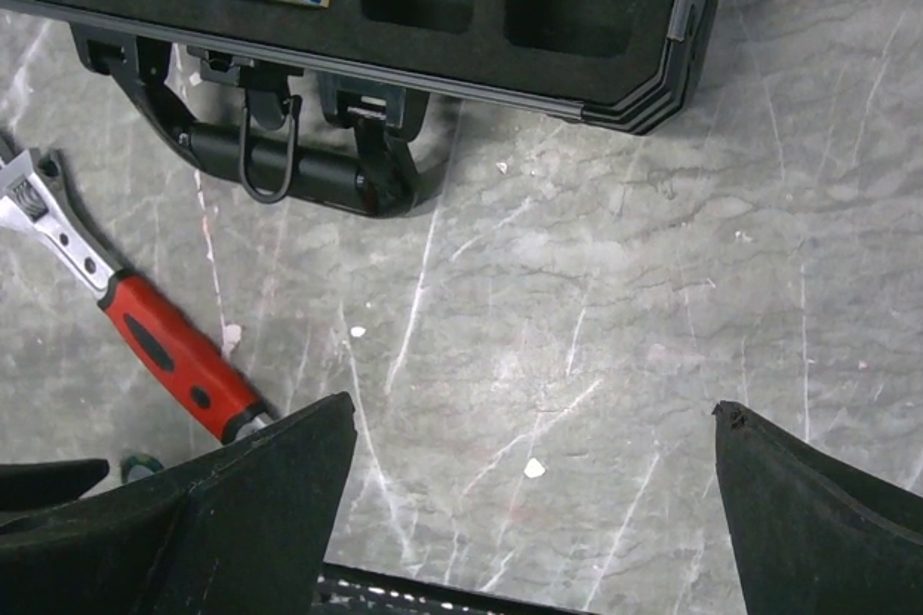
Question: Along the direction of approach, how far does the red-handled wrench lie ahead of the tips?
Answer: About 7.7 inches along the axis.

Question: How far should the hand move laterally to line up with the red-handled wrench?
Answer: It comes to 11.2 inches left.

